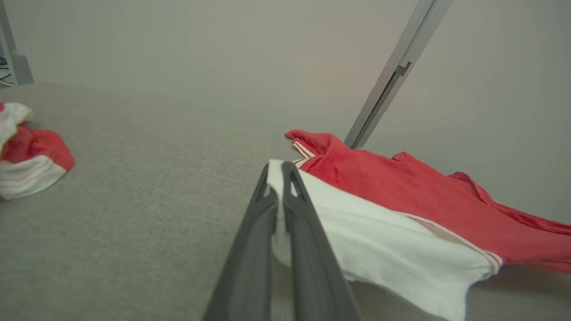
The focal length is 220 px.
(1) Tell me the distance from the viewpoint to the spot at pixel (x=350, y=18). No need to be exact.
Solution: Around 49 centimetres
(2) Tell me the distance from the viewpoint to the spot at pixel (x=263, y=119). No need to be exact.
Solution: Around 64 centimetres
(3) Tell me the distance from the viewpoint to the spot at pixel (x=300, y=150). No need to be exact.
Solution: Around 32 centimetres
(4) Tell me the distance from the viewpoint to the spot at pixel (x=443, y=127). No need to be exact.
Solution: Around 62 centimetres
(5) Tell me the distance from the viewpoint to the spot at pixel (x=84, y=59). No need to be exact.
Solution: Around 58 centimetres
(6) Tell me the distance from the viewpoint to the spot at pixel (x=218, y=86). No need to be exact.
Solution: Around 60 centimetres
